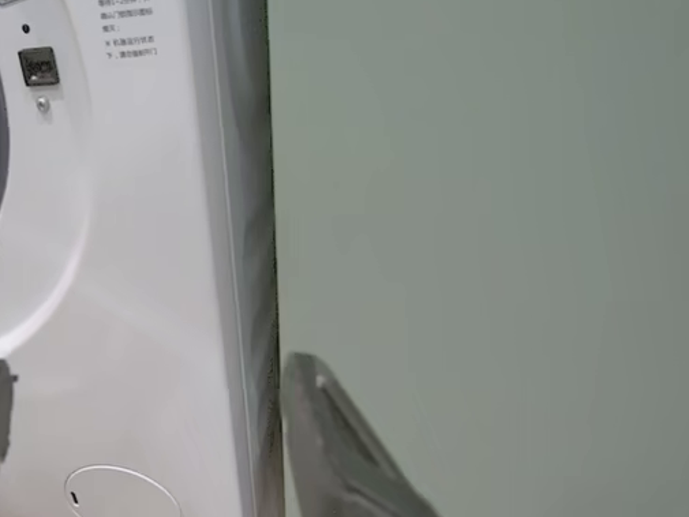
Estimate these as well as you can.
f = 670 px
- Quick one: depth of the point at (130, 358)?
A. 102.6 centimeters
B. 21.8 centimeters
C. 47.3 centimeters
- C.
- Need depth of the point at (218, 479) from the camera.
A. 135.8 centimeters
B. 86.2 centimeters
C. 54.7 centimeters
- C.
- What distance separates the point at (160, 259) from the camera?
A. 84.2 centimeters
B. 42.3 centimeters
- B.
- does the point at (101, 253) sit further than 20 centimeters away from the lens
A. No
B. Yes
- B.
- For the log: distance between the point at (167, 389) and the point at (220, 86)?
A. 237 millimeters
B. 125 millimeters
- A.
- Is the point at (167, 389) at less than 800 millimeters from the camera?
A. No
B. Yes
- B.
